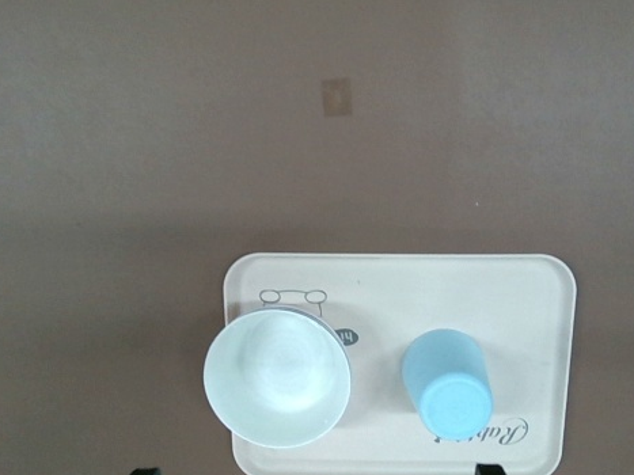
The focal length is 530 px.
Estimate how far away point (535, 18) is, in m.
0.41
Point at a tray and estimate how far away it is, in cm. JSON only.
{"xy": [539, 353], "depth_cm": 47.1}
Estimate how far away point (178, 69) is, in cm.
42.9
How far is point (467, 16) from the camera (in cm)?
41.6
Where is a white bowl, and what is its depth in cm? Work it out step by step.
Location: (277, 379)
Endpoints: (204, 377), (350, 377)
Apparent size = 350 - 204 = 146 px
Actual size: about 11.8 cm
Distance from the camera = focal length * actual size / apparent size = 530 * 11.8 / 146 = 42.8 cm
